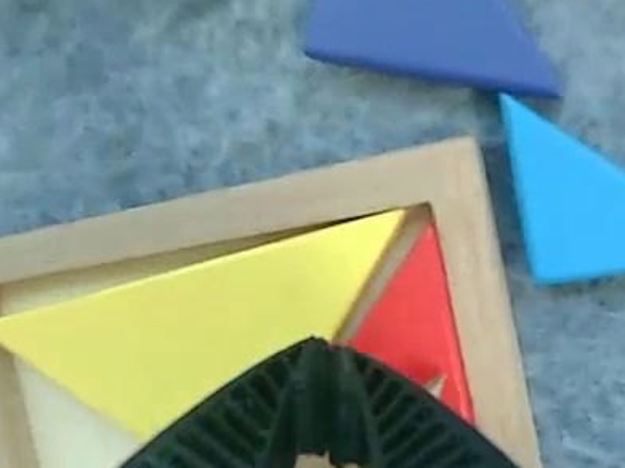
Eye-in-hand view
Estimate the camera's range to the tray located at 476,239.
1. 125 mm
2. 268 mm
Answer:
1. 125 mm
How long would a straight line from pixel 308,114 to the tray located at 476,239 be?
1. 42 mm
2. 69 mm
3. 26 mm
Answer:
1. 42 mm
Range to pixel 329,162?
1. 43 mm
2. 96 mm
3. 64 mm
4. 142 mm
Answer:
4. 142 mm
